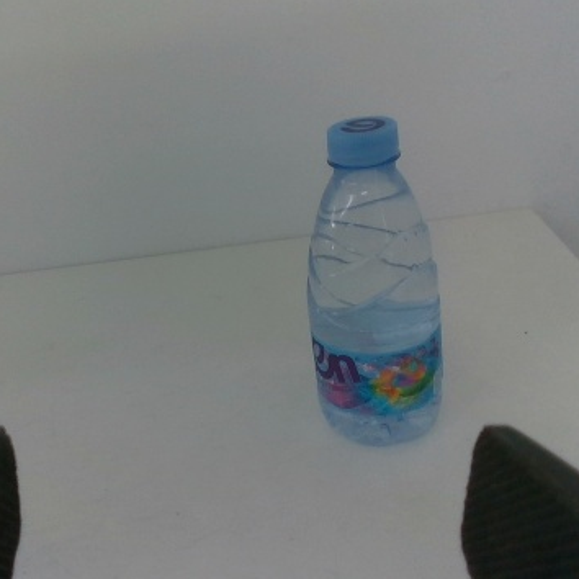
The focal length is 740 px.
Set the gripper width for the bottle: how wide is it, in cm? Round it. Answer in JSON. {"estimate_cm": 6}
Figure out the length of the bottle. Measure in cm. Round it. Answer in JSON. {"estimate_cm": 16}
Find the distance between the bottle and the camera. Measure in cm. Round it. Answer in JSON. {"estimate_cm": 33}
